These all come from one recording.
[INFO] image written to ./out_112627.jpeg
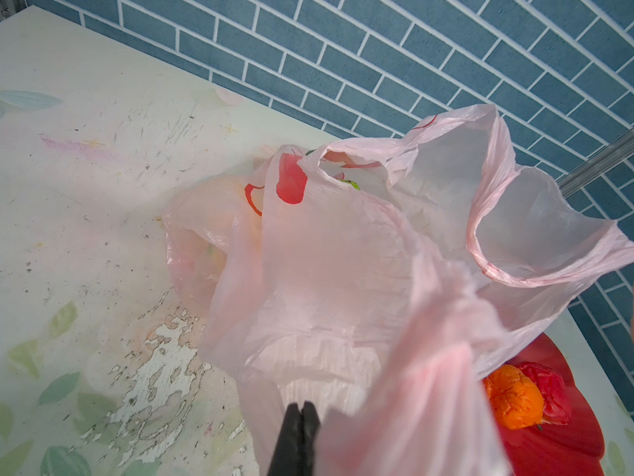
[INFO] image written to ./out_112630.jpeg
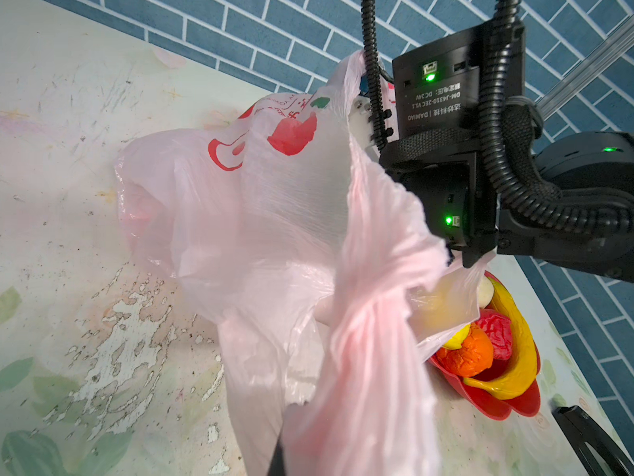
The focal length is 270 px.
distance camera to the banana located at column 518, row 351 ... 15 inches
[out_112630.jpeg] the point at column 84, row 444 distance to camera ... 7 inches
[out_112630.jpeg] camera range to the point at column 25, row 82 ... 12 inches
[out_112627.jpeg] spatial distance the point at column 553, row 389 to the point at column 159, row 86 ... 28 inches
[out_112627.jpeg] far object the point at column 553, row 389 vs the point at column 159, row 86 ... the point at column 159, row 86
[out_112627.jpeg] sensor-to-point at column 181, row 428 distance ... 8 inches
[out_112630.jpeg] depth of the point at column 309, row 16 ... 21 inches
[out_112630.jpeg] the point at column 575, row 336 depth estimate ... 26 inches
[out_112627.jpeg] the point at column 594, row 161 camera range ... 30 inches
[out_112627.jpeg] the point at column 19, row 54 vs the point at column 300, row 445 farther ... the point at column 19, row 54
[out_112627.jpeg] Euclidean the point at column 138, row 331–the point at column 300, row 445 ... 9 inches
